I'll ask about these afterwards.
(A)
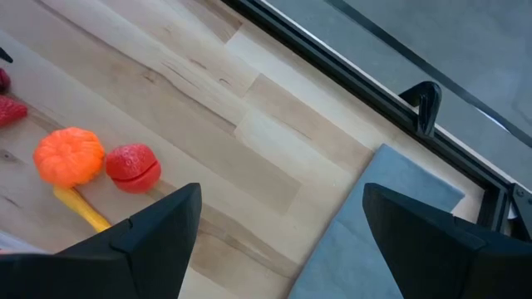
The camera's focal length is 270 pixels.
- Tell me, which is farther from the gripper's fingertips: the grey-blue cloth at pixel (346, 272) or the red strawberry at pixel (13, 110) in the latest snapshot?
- The red strawberry
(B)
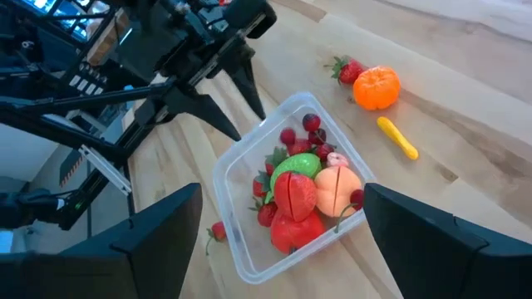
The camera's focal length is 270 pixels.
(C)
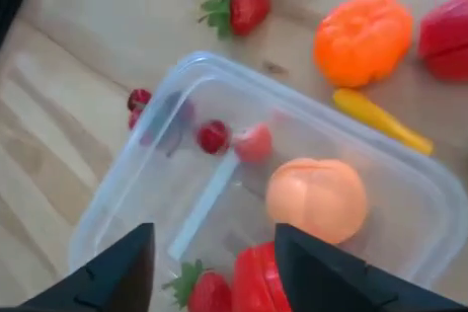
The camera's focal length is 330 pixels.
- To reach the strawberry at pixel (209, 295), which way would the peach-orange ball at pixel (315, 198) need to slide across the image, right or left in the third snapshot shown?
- Left
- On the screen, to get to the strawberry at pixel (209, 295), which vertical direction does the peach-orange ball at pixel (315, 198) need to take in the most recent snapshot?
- Down
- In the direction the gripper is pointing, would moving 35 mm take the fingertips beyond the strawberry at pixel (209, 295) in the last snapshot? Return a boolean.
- False
